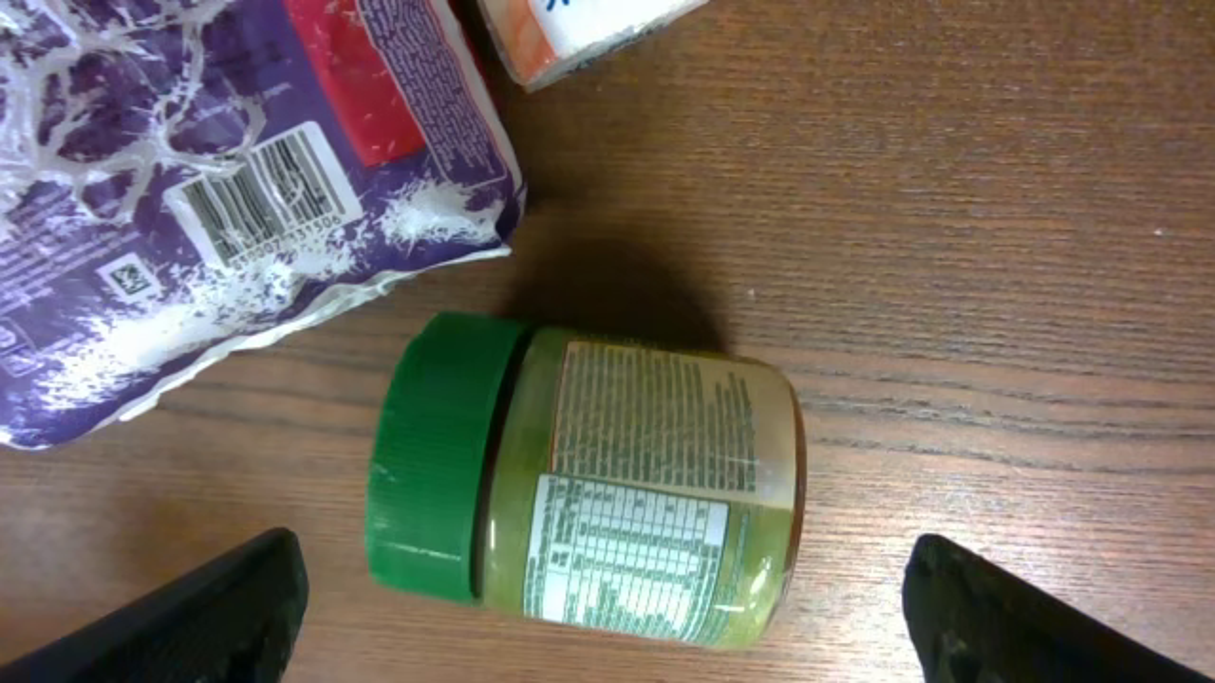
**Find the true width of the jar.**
~2.3 inches

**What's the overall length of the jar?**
~3.3 inches

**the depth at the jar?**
~4.6 inches

